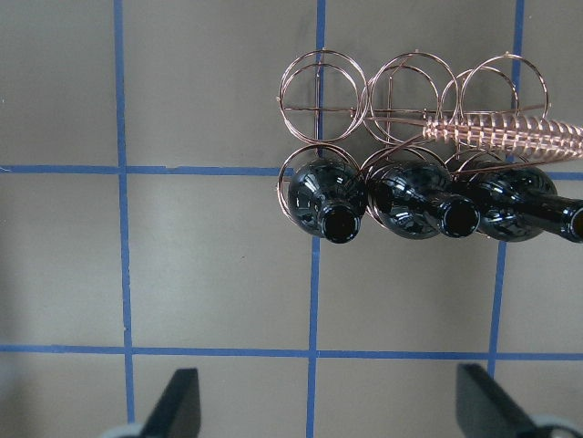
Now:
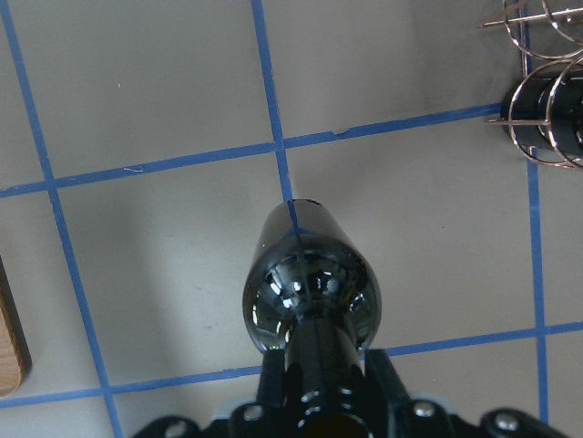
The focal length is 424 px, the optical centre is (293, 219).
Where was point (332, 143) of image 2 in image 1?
[163, 176]
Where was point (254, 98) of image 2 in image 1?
[107, 130]
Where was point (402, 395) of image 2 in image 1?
on the gripper
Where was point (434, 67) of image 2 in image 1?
[248, 133]
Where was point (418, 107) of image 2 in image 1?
[233, 160]
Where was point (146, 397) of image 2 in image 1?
out of view
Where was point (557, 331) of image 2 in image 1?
[326, 356]
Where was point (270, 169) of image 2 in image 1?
[112, 187]
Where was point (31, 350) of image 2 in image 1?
out of view
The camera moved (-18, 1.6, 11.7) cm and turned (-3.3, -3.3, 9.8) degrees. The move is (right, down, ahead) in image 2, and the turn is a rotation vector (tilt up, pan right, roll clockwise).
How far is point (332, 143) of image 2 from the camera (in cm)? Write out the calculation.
Same point in image 1: (163, 176)
Lens distortion: small
Corrected for the turn = (163, 176) rotated by (3.3, 3.3, -9.8) degrees = (181, 173)
Shift in x = 181 - 332 = -151 px
Pixels from centre = 181 - 293 = -112 px
Depth = (focal length * move right - pixels from centre * move ahead) / shift = (424 * (-18) - (-112) * 11.7) / (-151) = (-7632 - (-1310.4)) / (-151) = -6321.6 / (-151) = 41.9 cm
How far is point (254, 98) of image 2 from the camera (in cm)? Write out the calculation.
Same point in image 1: (107, 130)
Lens distortion: small
Corrected for the turn = (107, 130) rotated by (3.3, 3.3, -9.8) degrees = (119, 137)
Shift in x = 119 - 254 = -135 px
Pixels from centre = 119 - 293 = -174 px
Depth = (focal length * move right - pixels from centre * move ahead) / shift = (424 * (-18) - (-174) * 11.7) / (-135) = (-7632 - (-2035.8)) / (-135) = -5596.2 / (-135) = 41.5 cm
